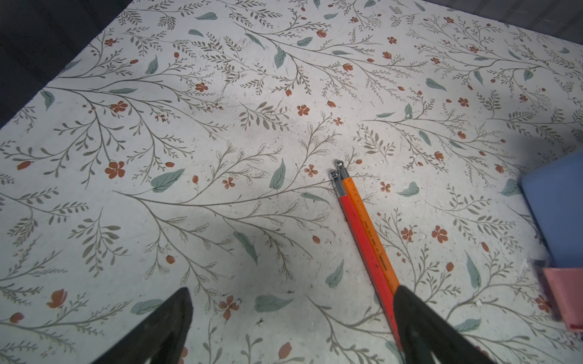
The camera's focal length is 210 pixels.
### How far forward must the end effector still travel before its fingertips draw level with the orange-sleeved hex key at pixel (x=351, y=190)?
about 12.1 cm

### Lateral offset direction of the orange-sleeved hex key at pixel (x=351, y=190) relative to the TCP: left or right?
right

